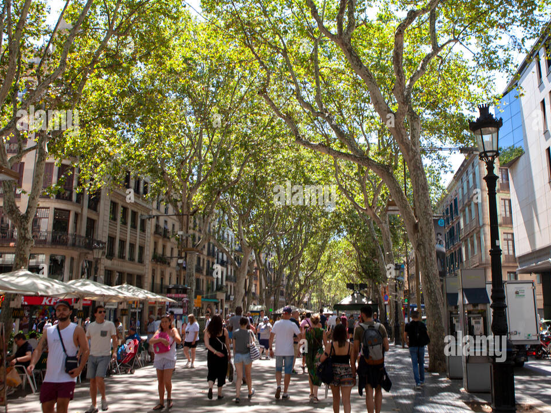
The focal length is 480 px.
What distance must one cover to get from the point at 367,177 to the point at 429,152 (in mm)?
3702

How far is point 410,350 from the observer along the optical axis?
36.0ft

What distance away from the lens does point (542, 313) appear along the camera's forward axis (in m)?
28.8

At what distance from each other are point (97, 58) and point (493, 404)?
1324cm

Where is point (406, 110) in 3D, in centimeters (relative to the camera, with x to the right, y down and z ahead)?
(356, -260, 1286)

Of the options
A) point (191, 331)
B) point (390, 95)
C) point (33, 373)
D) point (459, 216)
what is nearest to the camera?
point (33, 373)

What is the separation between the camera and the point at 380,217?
25.6m

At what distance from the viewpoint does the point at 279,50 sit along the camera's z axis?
15862mm

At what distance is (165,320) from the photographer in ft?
29.5

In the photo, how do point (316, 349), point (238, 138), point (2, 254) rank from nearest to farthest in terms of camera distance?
point (316, 349) → point (238, 138) → point (2, 254)

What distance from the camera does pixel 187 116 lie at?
25.3 meters

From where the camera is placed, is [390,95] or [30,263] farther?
[30,263]

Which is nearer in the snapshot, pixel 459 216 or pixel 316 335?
pixel 316 335

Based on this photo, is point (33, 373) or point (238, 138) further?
point (238, 138)

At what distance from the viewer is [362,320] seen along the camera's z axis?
7470mm

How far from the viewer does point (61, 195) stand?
3299cm

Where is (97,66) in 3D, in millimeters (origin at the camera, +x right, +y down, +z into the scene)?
(-5358, -4235, 14957)

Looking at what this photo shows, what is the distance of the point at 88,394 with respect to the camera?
10.1 m

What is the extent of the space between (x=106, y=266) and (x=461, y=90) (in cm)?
2824

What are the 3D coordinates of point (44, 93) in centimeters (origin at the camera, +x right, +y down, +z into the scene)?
(-647, -316, 1395)

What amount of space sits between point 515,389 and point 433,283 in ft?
10.9

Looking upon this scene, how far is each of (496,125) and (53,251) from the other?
3071cm

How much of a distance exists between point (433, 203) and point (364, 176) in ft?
89.0
